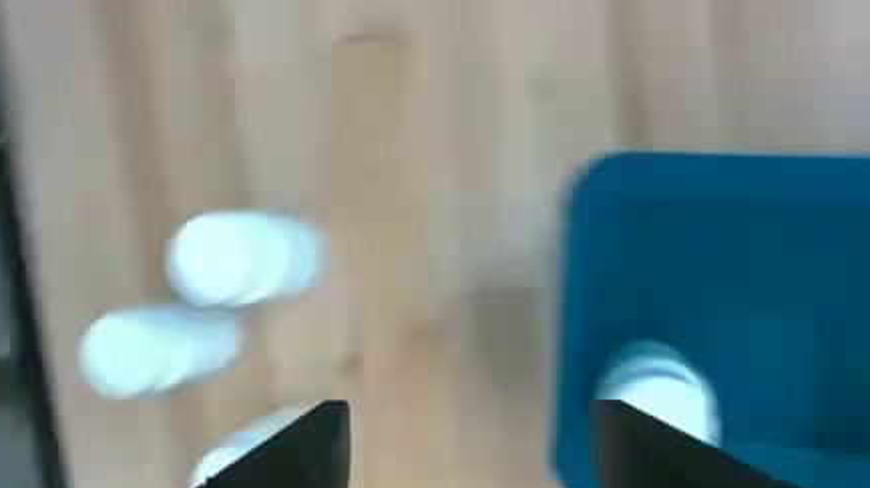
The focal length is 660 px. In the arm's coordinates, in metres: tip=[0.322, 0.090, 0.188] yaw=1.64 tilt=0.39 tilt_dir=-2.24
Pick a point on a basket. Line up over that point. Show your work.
Basket: at (810, 290)
Going straight down, the gripper lands at: (573, 323)
Offset right in the image ≈ 0.096 m
Offset up in the image ≈ 0.016 m
Image right, in the arm's axes = (cos(yaw), sin(yaw)) = (cos(1.64), sin(1.64)) = (-0.069, 0.998)
Image up, in the arm's axes = (-sin(yaw), cos(yaw)) = (-0.998, -0.069)
Move = offset right × image right + offset up × image up = 0.096 × (-0.069, 0.998) + 0.016 × (-0.998, -0.069) = (-0.023, 0.095) m
New position = tip + move = (0.322, 0.090) + (-0.023, 0.095) = (0.299, 0.185) m
Length of the move = √((-0.023)² + 0.095²) = 0.098 m
Already lined up (within 0.02 m)? 0.098 ≥ 0.02, so no
